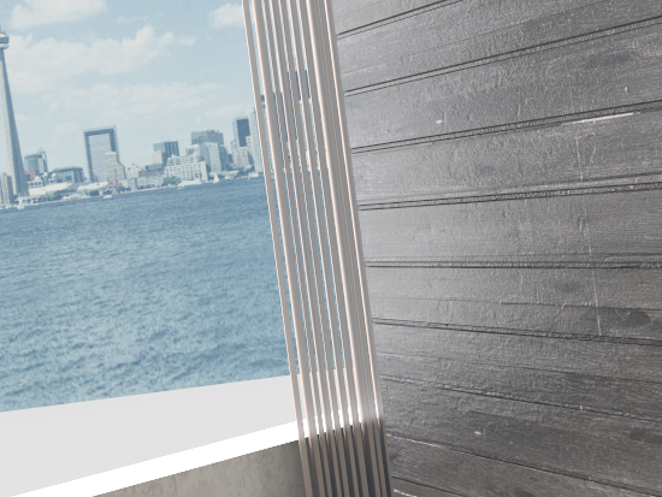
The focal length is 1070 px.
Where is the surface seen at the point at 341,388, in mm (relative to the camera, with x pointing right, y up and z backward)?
(26, -376, -2904)

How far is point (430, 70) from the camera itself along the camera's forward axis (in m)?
2.11

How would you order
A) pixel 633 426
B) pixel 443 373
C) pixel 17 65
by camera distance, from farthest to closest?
1. pixel 17 65
2. pixel 443 373
3. pixel 633 426

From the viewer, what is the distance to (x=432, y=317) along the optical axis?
222cm

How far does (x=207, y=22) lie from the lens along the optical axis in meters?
31.0

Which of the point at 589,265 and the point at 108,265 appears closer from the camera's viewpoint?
the point at 589,265

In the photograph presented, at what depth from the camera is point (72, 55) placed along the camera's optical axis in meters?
30.8

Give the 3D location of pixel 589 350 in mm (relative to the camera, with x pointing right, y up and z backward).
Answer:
(440, -175, -1884)

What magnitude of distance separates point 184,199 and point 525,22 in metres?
29.8

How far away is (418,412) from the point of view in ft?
7.55

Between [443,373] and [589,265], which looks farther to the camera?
[443,373]

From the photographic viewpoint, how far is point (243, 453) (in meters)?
2.83

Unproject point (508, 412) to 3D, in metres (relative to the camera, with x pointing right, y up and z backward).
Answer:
(0.33, -0.31, -2.07)

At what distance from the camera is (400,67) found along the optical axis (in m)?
2.18

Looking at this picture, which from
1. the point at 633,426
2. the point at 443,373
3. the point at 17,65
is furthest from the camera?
the point at 17,65

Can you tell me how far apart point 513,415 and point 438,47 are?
72 centimetres

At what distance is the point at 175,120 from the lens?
102 feet

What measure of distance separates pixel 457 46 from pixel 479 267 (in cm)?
42

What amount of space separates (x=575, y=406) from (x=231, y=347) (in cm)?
3004

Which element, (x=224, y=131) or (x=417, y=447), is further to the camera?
(x=224, y=131)

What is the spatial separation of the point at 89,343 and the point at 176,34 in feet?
31.2

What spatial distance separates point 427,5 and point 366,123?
0.31 m

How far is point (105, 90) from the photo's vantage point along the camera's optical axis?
30893mm
